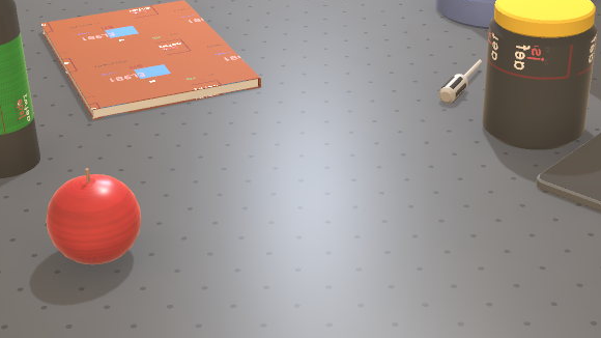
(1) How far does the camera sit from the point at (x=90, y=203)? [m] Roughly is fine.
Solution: 0.73
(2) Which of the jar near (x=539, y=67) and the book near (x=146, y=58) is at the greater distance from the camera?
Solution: book
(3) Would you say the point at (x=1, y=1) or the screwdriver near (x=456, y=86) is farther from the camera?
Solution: screwdriver near (x=456, y=86)
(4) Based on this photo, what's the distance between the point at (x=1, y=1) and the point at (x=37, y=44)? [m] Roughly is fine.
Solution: 0.32
